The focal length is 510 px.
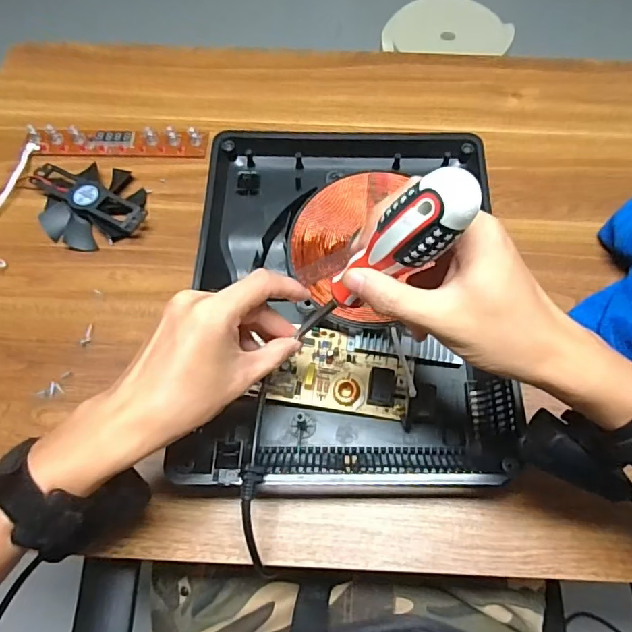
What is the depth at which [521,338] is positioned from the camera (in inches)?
10.59

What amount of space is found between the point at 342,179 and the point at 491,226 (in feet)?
0.81

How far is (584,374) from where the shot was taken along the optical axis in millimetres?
263

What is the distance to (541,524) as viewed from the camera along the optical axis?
41.0 cm

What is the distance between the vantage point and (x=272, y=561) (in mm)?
412

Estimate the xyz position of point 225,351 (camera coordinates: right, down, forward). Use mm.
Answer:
(-57, 22, 329)

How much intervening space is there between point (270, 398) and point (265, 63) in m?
0.46

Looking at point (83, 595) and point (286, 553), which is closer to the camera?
point (286, 553)

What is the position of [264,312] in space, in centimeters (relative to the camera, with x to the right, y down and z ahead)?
(-3.5, -0.3, 36.2)

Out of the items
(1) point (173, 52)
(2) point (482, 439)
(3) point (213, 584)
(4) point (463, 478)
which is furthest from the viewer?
(1) point (173, 52)

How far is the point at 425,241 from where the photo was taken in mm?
245

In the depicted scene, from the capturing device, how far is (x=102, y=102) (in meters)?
0.64

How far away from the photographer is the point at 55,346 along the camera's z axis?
1.651 ft

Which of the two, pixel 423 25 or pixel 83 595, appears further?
pixel 423 25

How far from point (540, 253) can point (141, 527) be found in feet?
1.48

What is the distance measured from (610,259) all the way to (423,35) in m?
0.82

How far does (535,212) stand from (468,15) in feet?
2.58

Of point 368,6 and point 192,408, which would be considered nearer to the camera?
point 192,408

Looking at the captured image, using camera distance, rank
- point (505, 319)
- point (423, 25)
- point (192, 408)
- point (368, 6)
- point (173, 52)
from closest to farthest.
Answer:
point (505, 319) → point (192, 408) → point (173, 52) → point (423, 25) → point (368, 6)

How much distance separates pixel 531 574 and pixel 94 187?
0.54m

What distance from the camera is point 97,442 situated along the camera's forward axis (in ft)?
1.00

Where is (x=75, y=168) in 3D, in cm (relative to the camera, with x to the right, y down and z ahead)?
(-26.3, -16.3, 57.7)

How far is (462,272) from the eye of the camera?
0.27 m
